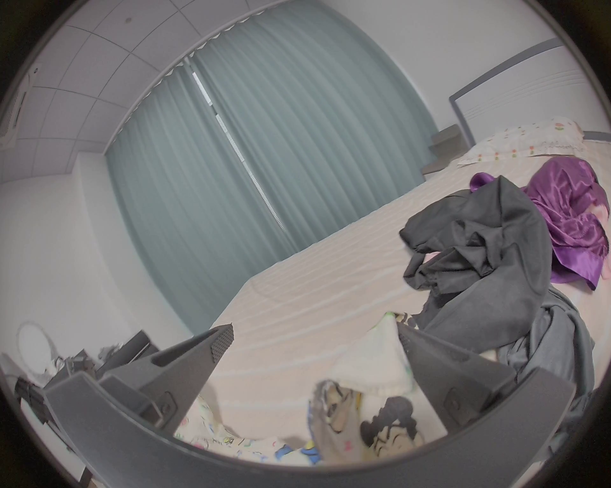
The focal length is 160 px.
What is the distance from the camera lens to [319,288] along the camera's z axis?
47.0 centimetres

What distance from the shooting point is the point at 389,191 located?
1195 millimetres

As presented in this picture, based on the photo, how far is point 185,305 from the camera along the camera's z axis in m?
1.564

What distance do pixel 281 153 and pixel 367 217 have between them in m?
0.804

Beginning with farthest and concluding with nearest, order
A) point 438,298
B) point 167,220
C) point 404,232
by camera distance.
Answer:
1. point 167,220
2. point 404,232
3. point 438,298

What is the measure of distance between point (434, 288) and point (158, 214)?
206.1 centimetres

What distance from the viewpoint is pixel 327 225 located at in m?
1.262

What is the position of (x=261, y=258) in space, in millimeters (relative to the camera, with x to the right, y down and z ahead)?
(-369, 118, 1350)

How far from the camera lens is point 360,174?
1.173 meters

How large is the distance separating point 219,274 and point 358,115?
1825mm

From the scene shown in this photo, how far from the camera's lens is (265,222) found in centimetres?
128.0

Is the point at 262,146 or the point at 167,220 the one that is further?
the point at 167,220

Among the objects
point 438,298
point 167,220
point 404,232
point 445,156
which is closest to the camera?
point 438,298

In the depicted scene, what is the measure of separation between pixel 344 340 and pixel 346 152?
1266mm

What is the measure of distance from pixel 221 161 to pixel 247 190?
34.5 centimetres

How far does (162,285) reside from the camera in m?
1.508

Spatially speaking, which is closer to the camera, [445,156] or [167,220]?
[445,156]

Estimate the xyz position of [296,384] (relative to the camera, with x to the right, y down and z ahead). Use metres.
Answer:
(-0.014, 0.220, 0.208)

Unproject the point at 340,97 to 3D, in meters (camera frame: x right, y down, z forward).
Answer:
(0.285, -1.164, 1.021)

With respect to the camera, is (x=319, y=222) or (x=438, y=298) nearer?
(x=438, y=298)

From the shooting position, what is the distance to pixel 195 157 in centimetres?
117.3

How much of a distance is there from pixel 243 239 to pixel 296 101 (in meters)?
1.207

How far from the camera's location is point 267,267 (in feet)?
4.480
